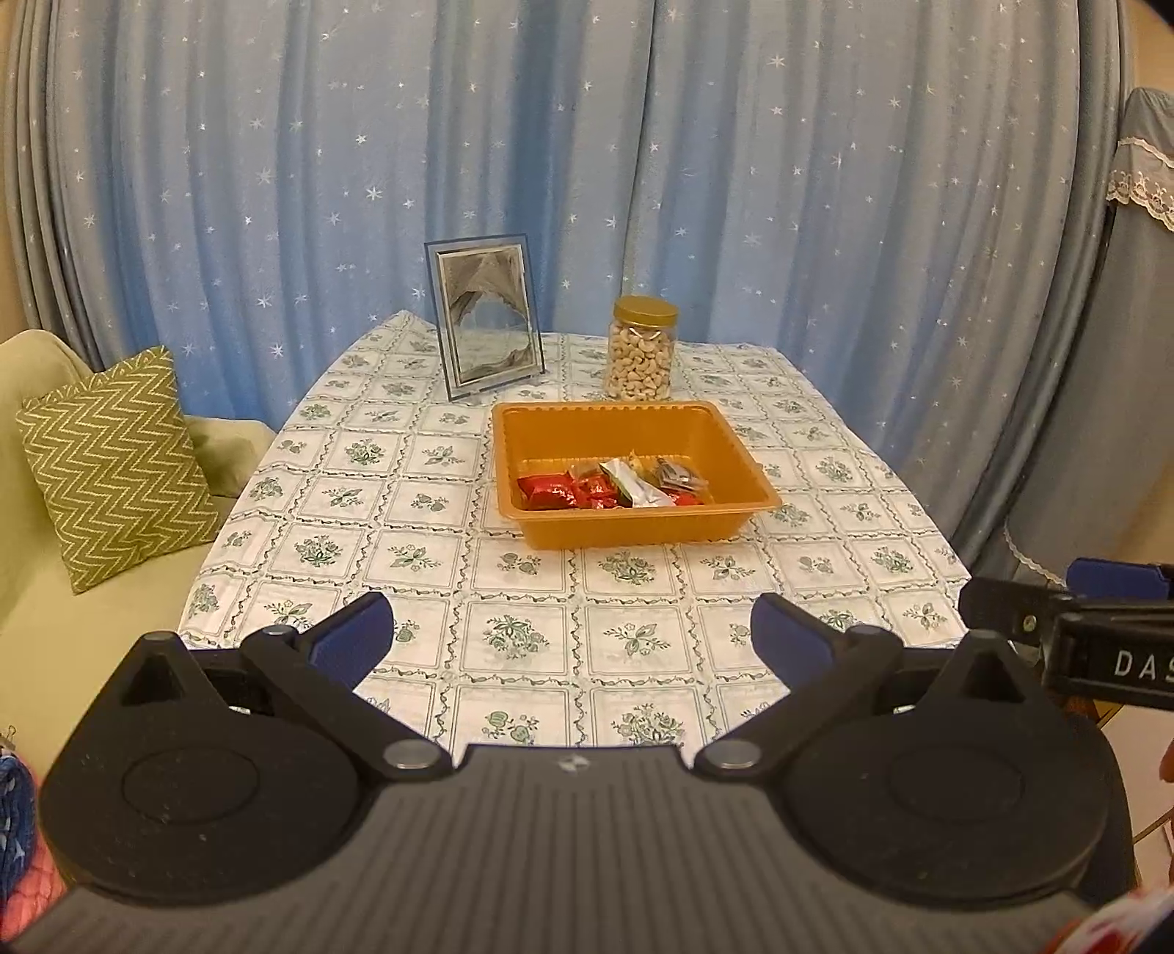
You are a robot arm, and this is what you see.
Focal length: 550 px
**To get the green zigzag cushion near (118,463) out of the picture by the longest sideways route, do I slide it left or right? Format: JSON**
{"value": "right"}

**Drag the green zigzag cushion near (118,463) horizontally toward the nearest side edge of the frame. Which of its sides is at the back, right or left? Format: JSON**
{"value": "right"}

